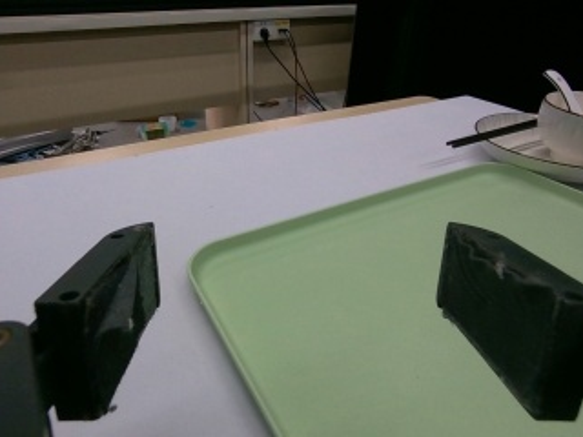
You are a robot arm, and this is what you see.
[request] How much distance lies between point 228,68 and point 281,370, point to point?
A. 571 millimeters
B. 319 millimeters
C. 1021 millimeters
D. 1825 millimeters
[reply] D. 1825 millimeters
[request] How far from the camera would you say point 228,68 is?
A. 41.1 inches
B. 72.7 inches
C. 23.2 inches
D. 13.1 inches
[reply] B. 72.7 inches
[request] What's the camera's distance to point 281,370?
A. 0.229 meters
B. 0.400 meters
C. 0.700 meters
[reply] A. 0.229 meters
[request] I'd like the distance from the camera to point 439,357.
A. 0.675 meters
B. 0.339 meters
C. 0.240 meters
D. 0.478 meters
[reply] C. 0.240 meters
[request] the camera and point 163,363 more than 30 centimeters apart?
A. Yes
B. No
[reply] B. No
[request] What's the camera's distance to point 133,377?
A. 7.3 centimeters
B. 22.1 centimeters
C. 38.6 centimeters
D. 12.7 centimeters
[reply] B. 22.1 centimeters
